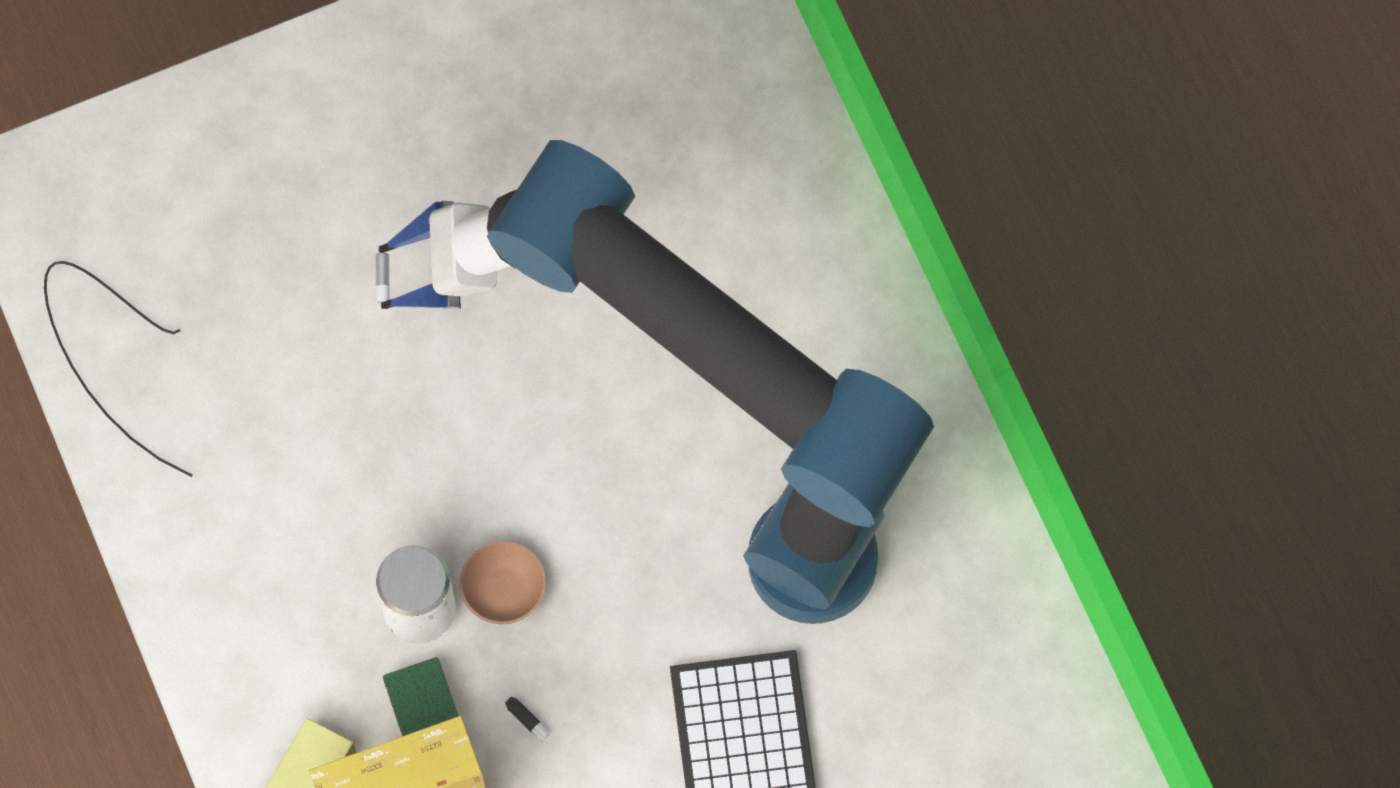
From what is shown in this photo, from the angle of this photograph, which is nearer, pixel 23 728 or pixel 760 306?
pixel 760 306

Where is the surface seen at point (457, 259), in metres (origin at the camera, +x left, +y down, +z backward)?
(0.239, -0.133, -4.384)

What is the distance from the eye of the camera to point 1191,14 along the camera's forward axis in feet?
18.09

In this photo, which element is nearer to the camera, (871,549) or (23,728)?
(871,549)

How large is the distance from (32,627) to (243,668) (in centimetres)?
80.4

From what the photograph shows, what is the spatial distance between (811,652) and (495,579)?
0.33 metres

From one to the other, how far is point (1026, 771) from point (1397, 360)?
1.09m

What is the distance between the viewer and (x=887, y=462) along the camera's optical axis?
409.9cm

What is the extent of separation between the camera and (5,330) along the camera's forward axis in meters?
5.39

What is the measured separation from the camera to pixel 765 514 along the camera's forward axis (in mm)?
4552

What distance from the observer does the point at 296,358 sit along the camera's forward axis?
15.242 feet

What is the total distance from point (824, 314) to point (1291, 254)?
3.157 ft

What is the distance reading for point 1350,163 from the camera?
545.0cm

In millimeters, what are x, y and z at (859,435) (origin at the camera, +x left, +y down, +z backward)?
(-147, 38, -4092)

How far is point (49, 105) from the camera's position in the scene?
5.49 m

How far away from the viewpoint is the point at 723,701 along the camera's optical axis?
14.796 feet
